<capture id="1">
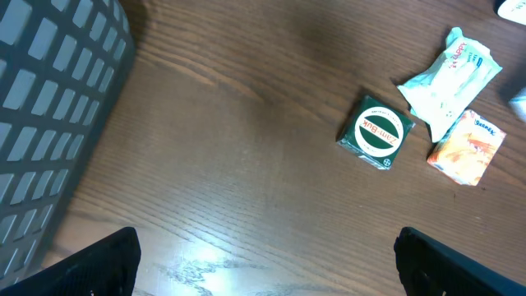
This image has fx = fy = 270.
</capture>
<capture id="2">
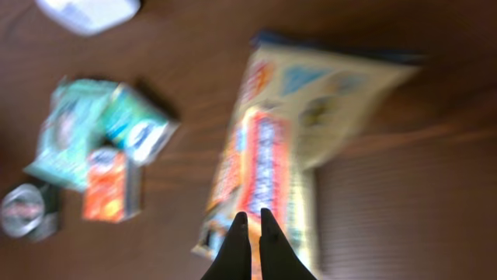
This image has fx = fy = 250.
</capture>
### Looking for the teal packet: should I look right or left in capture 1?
right

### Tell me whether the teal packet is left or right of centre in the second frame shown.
left

